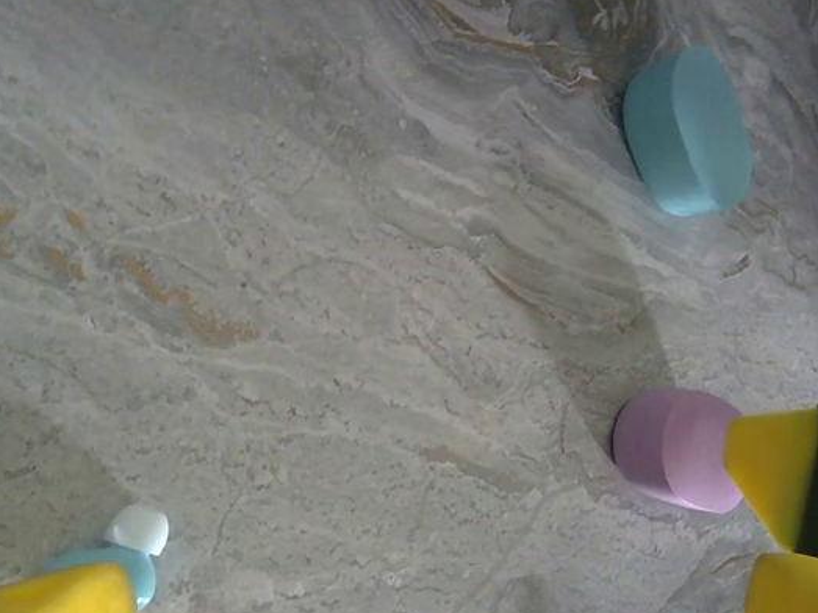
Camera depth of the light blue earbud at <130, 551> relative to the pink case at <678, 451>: closer.
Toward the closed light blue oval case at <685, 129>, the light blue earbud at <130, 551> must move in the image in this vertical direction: up.
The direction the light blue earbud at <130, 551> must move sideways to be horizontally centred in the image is right.
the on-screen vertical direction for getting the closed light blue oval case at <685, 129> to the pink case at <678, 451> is down
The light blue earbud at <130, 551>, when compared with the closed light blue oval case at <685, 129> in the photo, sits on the left.
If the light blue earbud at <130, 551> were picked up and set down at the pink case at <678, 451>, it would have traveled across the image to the right.
